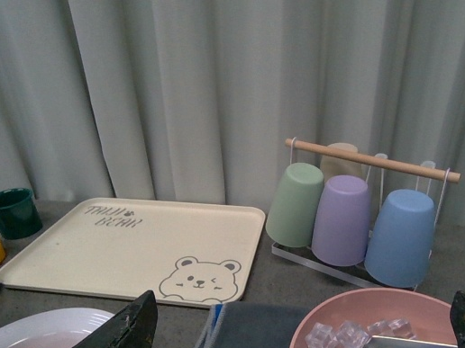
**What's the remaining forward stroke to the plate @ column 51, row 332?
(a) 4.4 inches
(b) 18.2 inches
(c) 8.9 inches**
(c) 8.9 inches

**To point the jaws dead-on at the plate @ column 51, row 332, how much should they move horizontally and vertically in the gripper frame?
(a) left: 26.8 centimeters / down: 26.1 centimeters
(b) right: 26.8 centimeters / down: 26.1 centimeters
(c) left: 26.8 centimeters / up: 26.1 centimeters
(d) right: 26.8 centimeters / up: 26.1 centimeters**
(a) left: 26.8 centimeters / down: 26.1 centimeters

